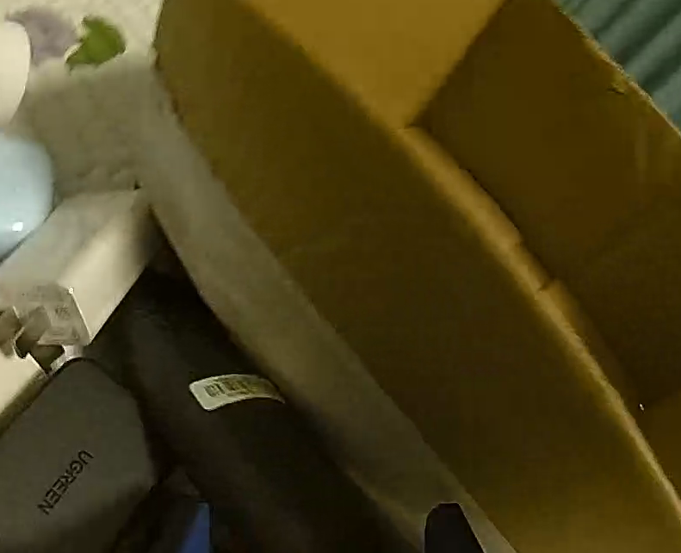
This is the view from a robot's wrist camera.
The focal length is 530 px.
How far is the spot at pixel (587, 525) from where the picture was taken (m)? about 0.080 m
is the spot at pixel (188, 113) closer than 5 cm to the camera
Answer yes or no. no
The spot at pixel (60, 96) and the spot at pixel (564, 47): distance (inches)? about 8.6 in
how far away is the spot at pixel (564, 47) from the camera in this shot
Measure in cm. about 21.4 cm
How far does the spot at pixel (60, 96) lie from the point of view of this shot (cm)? about 19.1 cm
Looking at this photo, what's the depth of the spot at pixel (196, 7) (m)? about 0.099 m
